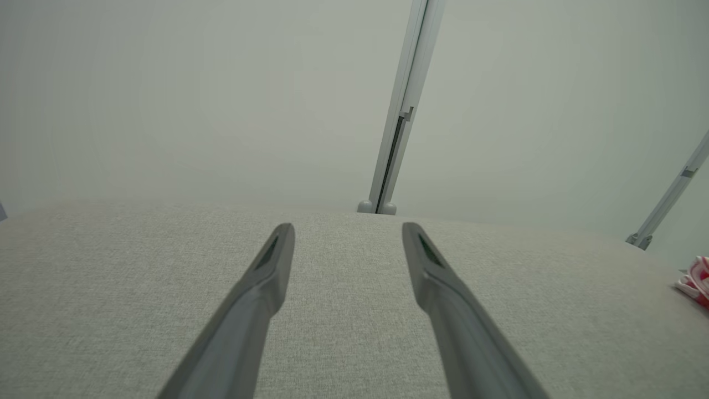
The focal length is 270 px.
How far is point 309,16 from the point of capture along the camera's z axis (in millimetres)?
547

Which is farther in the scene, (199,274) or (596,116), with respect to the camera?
(596,116)

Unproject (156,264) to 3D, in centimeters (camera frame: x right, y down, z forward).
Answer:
(-19.0, 5.0, 25.5)

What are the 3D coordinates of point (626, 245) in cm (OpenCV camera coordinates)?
(54.5, 6.7, 52.7)

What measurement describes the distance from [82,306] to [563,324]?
1.410ft

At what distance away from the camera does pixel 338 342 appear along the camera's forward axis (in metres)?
0.211

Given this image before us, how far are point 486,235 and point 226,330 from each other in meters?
0.442

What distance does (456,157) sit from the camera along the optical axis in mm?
748

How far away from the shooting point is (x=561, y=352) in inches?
9.30

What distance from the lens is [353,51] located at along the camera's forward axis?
0.589 meters

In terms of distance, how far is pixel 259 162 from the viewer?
682mm

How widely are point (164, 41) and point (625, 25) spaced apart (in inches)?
41.70

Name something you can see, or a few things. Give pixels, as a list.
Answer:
- garment [696,280]

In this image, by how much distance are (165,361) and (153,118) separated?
2.018 feet

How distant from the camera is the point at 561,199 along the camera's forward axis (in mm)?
862

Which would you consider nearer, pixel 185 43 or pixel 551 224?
pixel 185 43

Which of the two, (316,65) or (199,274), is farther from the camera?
(316,65)

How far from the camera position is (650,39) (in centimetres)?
64.6
